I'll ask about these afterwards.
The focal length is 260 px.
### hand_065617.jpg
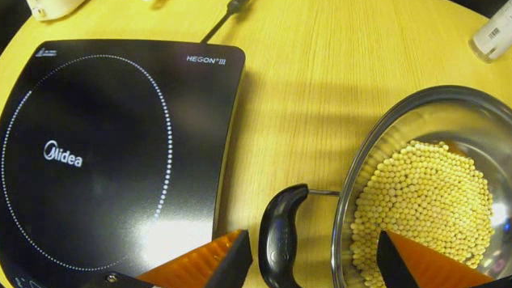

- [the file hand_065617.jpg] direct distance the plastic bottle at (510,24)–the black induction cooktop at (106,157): 19 in.
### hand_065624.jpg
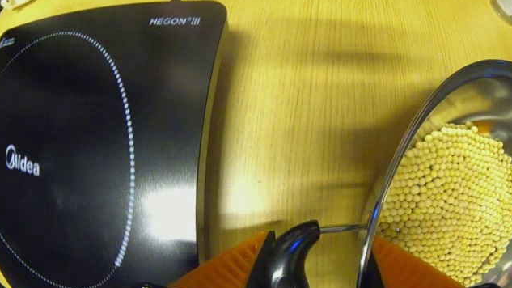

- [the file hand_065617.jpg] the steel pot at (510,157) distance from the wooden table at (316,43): 10 in.
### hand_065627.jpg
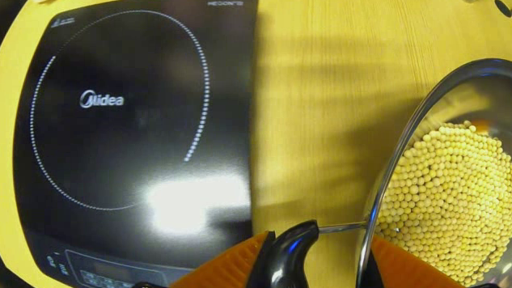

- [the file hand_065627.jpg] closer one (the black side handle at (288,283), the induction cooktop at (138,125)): The black side handle.
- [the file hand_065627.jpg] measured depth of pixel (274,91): 10 in.
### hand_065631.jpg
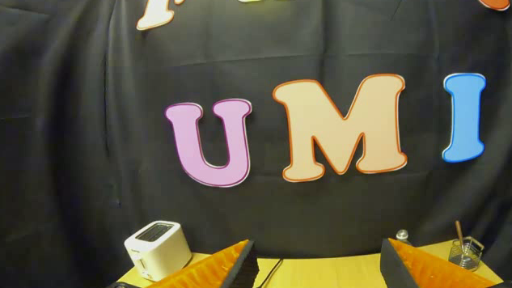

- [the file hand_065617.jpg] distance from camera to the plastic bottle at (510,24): 7 in.
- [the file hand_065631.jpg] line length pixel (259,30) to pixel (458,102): 23 in.
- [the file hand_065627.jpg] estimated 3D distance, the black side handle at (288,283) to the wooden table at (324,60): 10 in.
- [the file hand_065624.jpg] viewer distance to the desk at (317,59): 7 in.
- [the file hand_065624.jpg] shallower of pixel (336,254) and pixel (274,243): Pixel (274,243).
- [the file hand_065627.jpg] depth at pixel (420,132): 6 in.
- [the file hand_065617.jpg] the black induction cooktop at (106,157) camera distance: 7 in.
